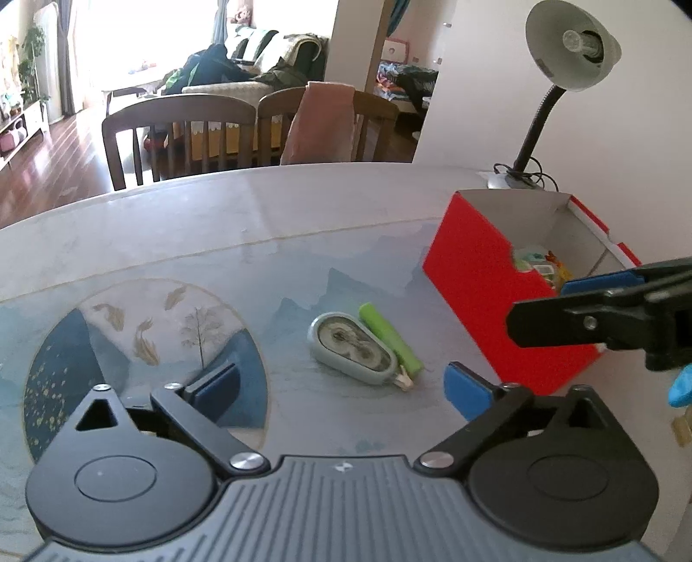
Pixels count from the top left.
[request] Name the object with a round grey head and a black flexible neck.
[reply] A desk lamp
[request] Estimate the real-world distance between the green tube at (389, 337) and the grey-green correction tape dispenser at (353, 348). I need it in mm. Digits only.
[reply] 36
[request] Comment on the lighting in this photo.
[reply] Bright daylight from the back left overexposes the window area, while the table is lit more softly.
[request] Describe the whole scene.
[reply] A gripper with black and blue parts reaches over a table with a pale landscape design, where a small oval grey-green item lies beside a green cylinder. A red open box and a desk lamp stand on the right. Wooden chairs, one with a pink cloth over its back, and a bright living area are in the background.
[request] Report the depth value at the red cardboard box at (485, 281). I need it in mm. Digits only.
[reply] 284
